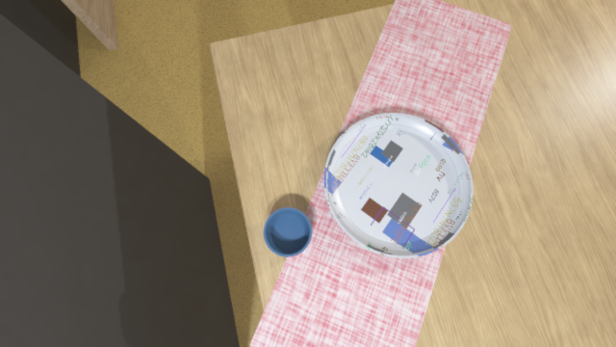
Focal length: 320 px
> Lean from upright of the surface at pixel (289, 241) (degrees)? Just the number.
90
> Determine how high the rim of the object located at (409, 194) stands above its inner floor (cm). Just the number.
1.7
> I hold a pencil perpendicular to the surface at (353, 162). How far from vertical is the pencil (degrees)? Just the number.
0
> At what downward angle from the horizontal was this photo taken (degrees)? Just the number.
75
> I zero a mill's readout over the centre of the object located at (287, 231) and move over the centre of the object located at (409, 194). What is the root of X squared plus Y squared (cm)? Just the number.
19.1
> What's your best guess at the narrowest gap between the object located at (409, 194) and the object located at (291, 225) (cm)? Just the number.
3.7
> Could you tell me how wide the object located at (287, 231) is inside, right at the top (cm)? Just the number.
6.6
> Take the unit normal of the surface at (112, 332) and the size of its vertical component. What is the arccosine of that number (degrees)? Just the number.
90
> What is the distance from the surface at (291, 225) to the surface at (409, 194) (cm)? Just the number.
19.9
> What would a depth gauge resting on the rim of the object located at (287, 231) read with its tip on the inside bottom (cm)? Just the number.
2.9
